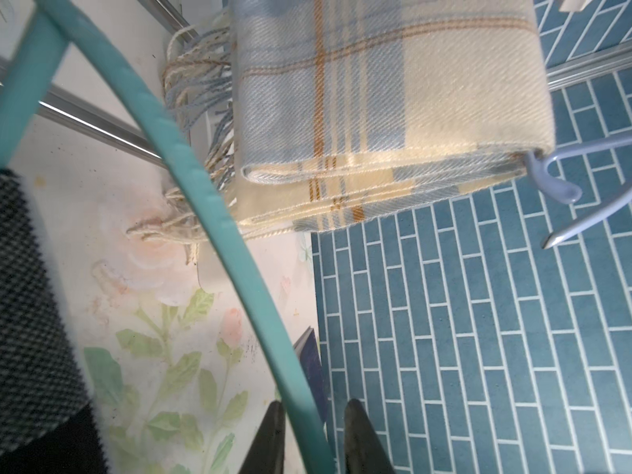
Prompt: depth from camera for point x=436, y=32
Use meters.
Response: ~0.167 meters

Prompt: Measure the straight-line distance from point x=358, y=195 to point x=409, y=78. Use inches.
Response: ~3.1 inches

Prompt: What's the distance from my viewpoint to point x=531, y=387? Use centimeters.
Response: ~49.3 centimeters

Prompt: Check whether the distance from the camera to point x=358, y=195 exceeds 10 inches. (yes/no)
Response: no

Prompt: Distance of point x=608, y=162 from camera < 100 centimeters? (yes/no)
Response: yes

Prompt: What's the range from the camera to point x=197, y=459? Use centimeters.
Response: ~25.8 centimeters

